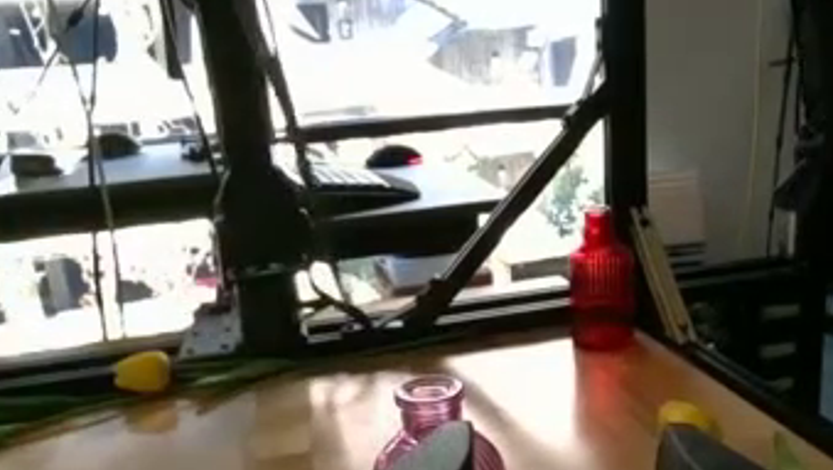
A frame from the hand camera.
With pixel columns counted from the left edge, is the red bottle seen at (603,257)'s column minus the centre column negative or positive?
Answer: positive
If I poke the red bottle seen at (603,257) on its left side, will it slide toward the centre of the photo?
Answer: no
